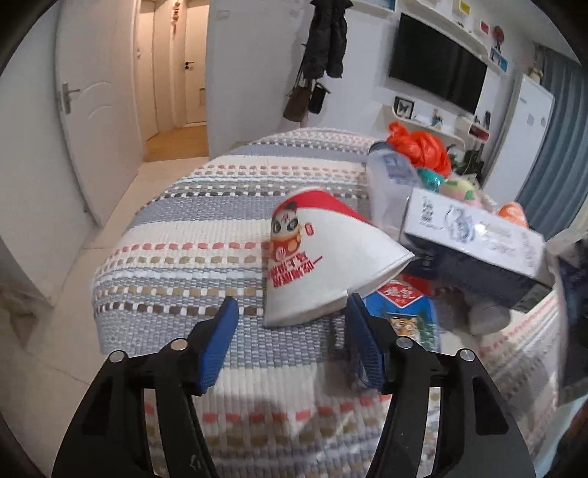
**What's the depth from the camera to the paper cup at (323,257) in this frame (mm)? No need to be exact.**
125 mm

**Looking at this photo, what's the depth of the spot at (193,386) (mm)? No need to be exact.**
60 mm

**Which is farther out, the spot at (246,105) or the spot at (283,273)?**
The spot at (246,105)

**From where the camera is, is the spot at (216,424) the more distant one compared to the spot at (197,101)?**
No

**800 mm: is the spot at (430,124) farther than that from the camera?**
Yes

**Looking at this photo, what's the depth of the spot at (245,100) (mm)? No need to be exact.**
1391 mm

